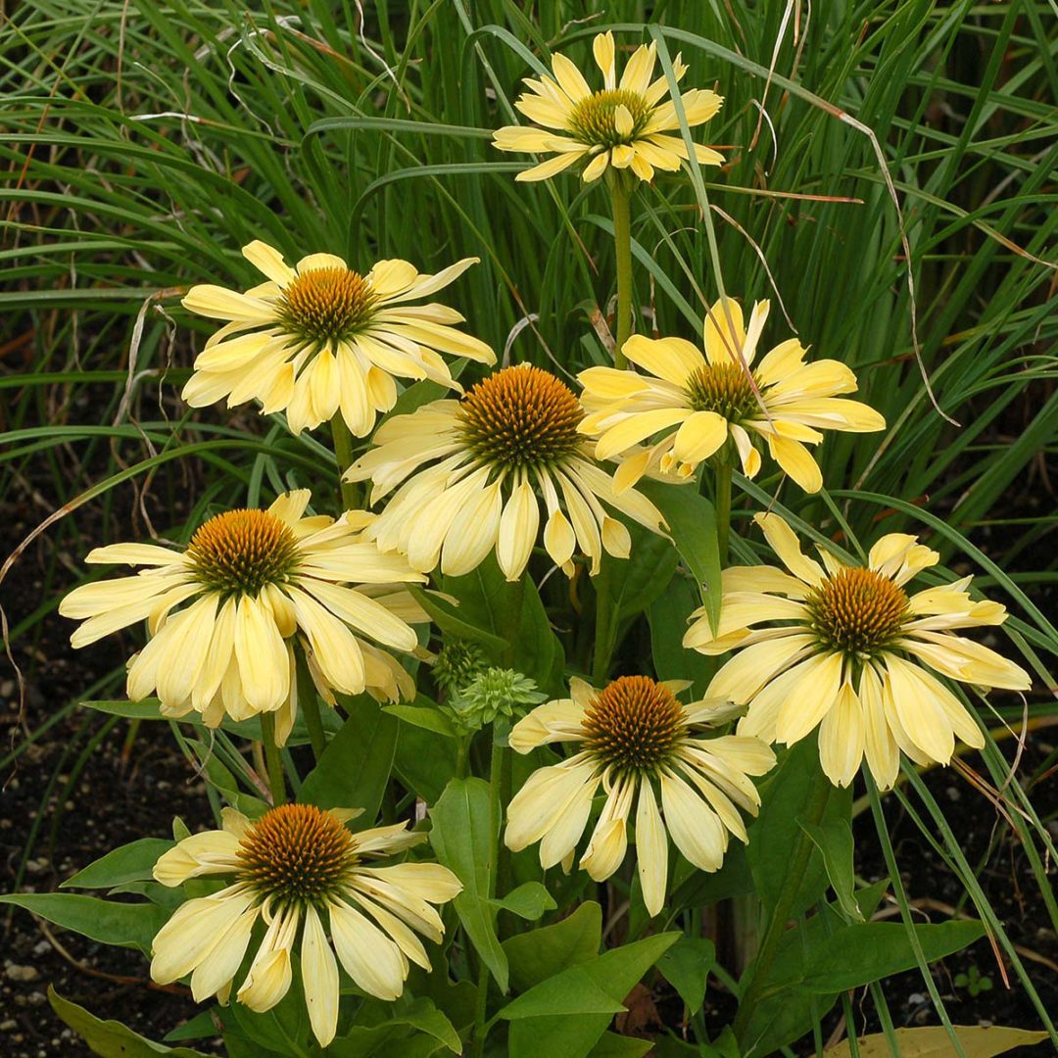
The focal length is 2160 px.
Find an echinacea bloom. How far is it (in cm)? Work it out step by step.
Position in the image: (256, 612)
Edge pixels: (66, 616), (414, 606)
Span in pixels = √((414 − 66)² + (616 − 606)²) = 348 px
True span ≈ 10.1 cm
Depth = focal length × true span ÷ span in pixels = 2160 × 10.1 ÷ 348 = 62.7 cm
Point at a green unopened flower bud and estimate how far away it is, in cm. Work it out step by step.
Position in the image: (492, 698)
Edge pixels: (448, 713), (536, 684)
Span in pixels = √((536 − 448)² + (713 − 684)²) = 93 px
True span ≈ 2.6 cm
Depth = focal length × true span ÷ span in pixels = 2160 × 2.6 ÷ 93 = 60.4 cm
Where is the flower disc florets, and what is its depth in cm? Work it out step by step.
Position in the image: (520, 419)
Edge pixels: (459, 413), (579, 422)
Span in pixels = √((579 − 459)² + (422 − 413)²) = 120 px
True span ≈ 3.5 cm
Depth = focal length × true span ÷ span in pixels = 2160 × 3.5 ÷ 120 = 63.0 cm
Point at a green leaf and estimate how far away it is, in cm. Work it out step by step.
Position in the image: (470, 863)
Edge pixels: (455, 779), (502, 990)
Span in pixels = √((502 − 455)² + (990 − 779)²) = 216 px
True span ≈ 6.3 cm
Depth = focal length × true span ÷ span in pixels = 2160 × 6.3 ÷ 216 = 63.0 cm
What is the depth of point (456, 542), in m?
0.61
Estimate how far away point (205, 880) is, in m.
0.63
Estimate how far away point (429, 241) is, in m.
0.86
